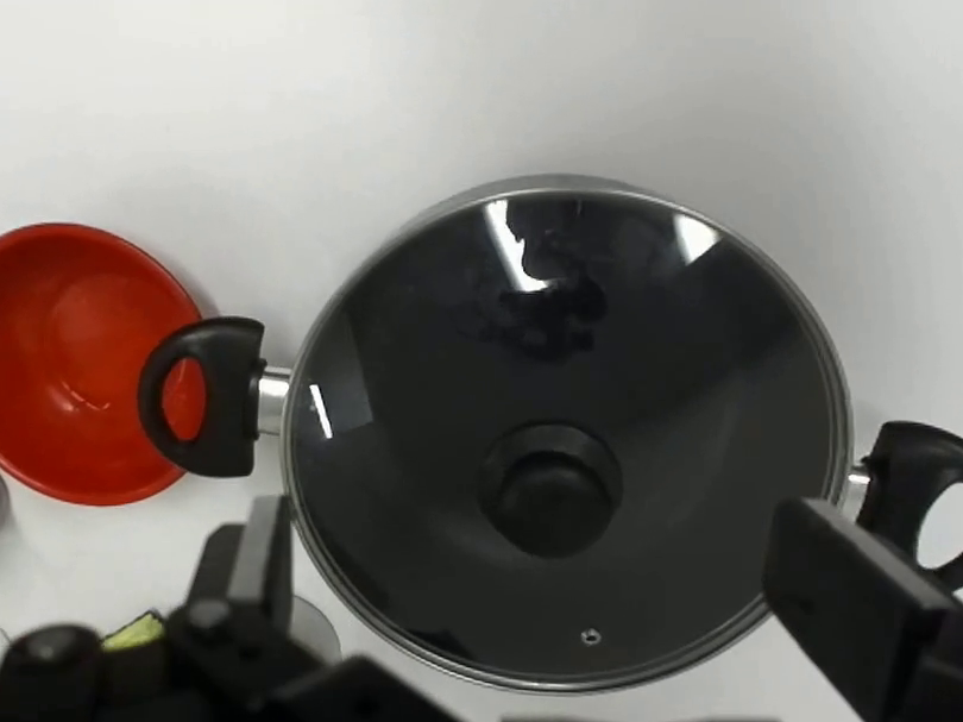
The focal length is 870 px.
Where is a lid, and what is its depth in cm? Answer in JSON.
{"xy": [570, 400], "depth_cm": 37.4}
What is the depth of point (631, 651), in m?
0.42
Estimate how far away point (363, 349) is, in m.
0.39
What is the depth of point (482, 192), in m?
0.37
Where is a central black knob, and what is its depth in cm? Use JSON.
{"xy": [548, 473], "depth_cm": 35.3}
